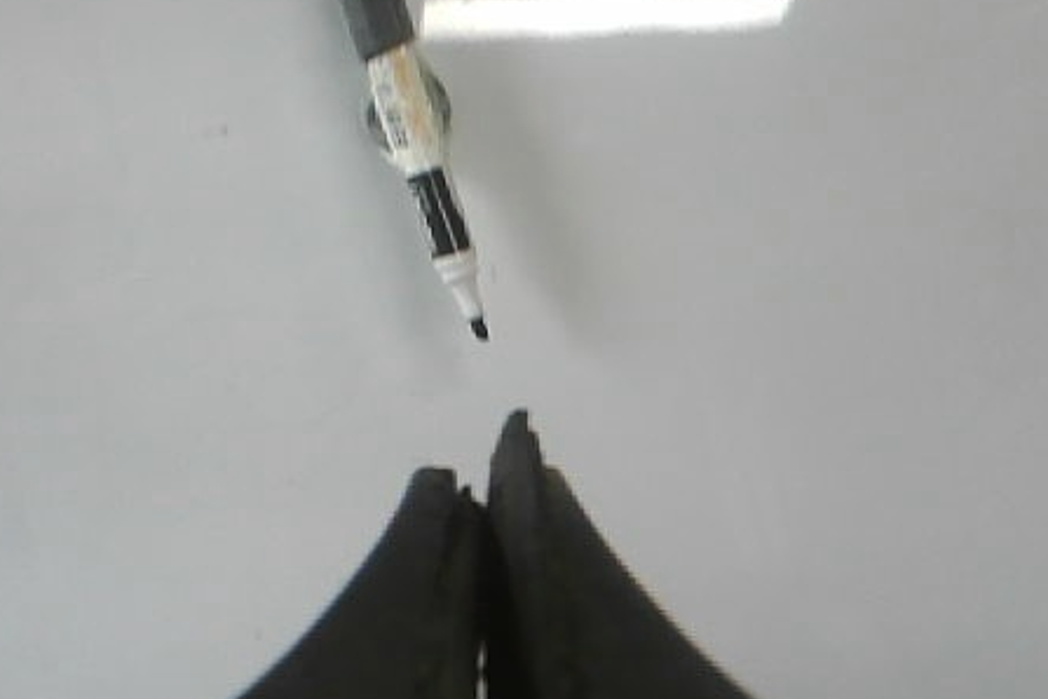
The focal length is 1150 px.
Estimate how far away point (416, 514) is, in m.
0.11
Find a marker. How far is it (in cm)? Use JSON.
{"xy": [409, 104], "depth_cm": 36.7}
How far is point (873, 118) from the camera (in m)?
0.41
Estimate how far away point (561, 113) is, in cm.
39.8
